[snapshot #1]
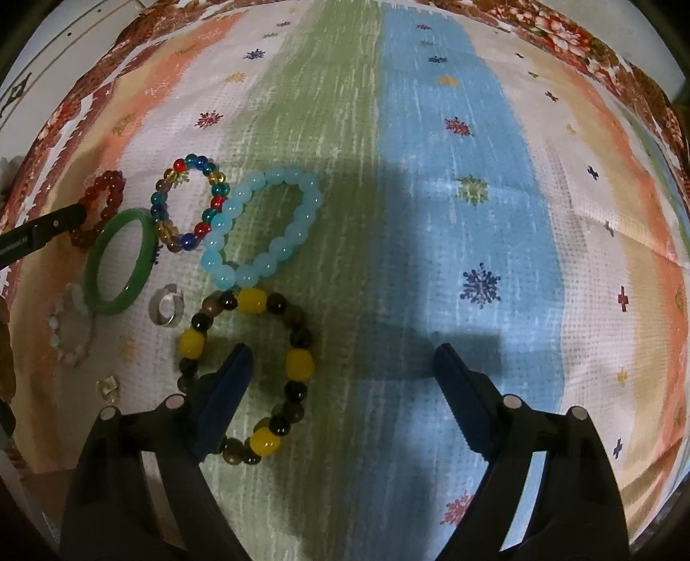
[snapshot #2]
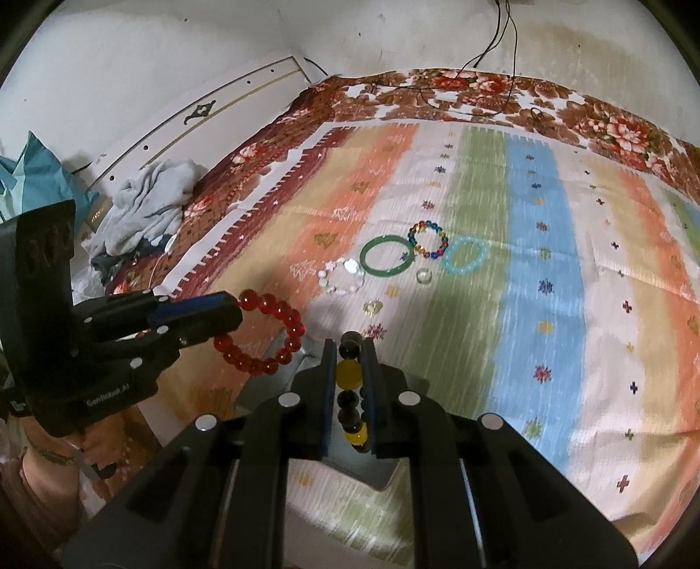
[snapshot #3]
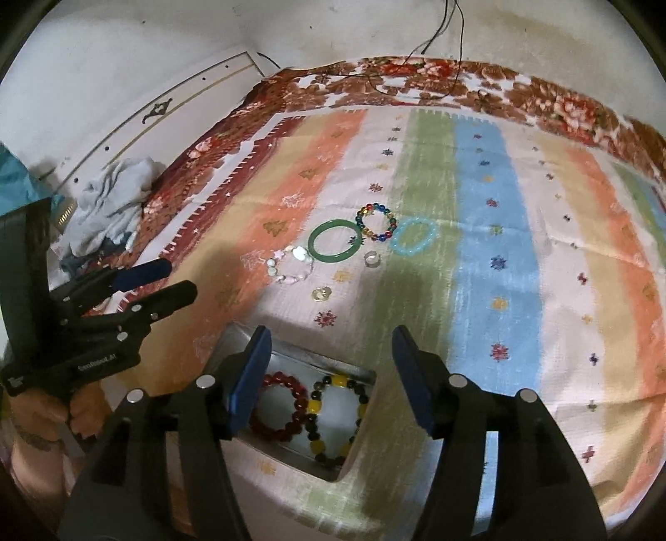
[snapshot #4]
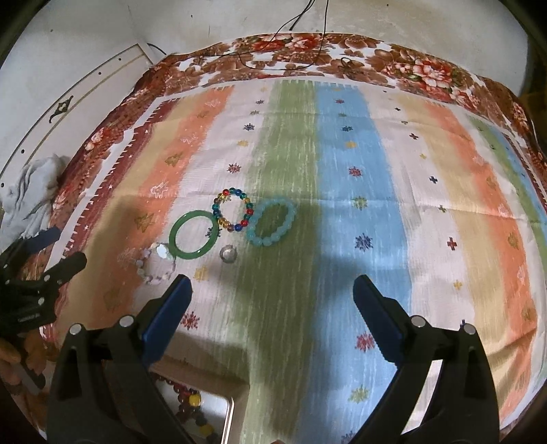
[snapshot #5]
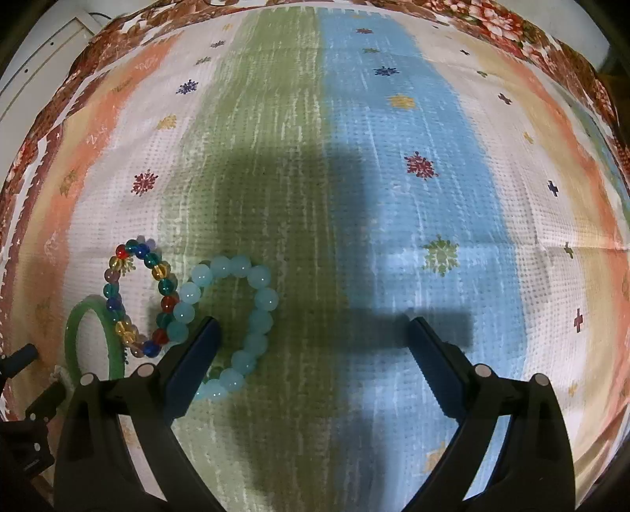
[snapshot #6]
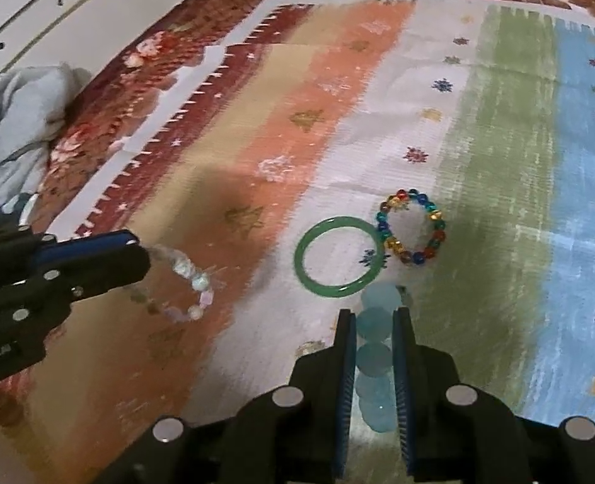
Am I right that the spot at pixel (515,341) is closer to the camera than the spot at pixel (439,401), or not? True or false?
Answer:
false
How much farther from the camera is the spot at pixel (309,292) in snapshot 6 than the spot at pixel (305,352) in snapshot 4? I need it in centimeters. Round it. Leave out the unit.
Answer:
12
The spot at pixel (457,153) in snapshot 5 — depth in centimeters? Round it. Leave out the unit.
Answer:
14
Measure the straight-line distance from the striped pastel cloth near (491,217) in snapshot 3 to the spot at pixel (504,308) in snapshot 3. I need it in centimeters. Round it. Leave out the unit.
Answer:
15
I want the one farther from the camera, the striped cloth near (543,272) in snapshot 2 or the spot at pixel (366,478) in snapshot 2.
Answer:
striped cloth near (543,272) in snapshot 2
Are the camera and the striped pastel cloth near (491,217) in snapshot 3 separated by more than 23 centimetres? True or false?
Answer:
true
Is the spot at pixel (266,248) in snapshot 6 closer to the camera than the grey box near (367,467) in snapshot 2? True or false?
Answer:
false
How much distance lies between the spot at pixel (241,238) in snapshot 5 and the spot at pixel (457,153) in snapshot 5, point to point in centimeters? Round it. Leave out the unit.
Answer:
15
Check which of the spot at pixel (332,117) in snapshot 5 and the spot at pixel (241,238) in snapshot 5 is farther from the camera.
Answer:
spot at pixel (332,117) in snapshot 5
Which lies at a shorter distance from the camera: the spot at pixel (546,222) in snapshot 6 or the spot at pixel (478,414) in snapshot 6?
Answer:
spot at pixel (478,414) in snapshot 6
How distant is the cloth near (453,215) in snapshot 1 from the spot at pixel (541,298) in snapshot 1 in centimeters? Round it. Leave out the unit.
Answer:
7
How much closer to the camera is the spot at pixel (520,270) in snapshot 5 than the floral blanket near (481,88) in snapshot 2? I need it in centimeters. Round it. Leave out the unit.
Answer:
56
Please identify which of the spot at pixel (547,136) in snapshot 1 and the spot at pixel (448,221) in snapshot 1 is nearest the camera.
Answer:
spot at pixel (448,221) in snapshot 1
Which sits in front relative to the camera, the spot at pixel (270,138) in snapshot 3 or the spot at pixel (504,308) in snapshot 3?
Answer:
spot at pixel (504,308) in snapshot 3
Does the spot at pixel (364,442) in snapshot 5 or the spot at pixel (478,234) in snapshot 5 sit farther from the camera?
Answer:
spot at pixel (478,234) in snapshot 5
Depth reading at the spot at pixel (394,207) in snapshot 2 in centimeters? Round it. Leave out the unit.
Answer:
42
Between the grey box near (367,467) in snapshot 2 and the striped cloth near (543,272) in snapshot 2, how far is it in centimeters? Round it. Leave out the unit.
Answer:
31
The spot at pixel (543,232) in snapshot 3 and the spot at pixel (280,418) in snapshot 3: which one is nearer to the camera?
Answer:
spot at pixel (280,418) in snapshot 3
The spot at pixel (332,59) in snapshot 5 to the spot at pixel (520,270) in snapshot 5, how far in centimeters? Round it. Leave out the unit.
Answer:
24
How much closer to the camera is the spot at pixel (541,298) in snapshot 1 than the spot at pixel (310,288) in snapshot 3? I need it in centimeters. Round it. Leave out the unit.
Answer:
19
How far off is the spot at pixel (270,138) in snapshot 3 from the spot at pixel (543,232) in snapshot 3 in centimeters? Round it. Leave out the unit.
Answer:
65
